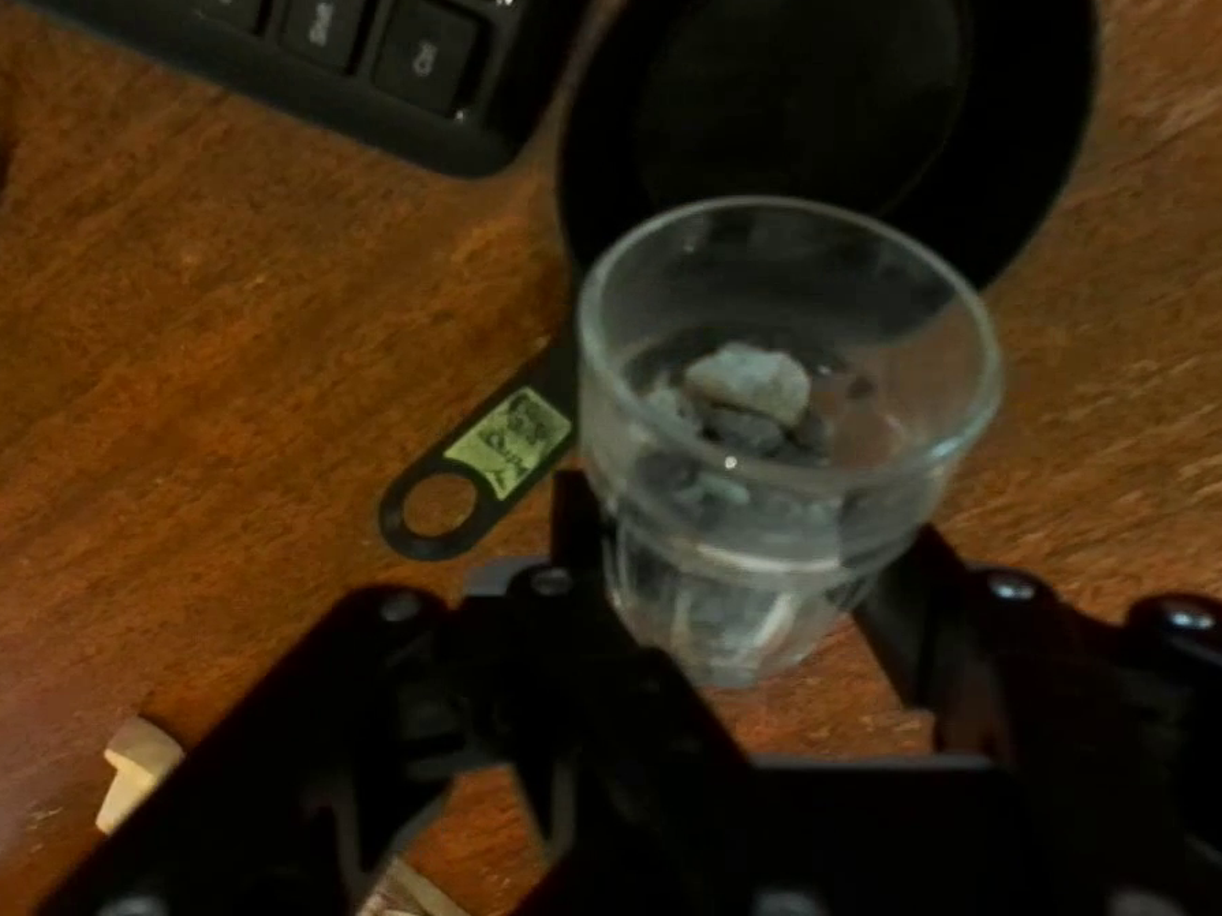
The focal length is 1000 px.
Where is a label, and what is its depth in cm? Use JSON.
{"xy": [507, 441], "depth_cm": 21.1}
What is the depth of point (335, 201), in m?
0.23
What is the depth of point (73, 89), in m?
0.23
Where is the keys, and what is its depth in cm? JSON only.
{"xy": [426, 49], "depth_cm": 19.2}
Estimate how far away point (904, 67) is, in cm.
19.4
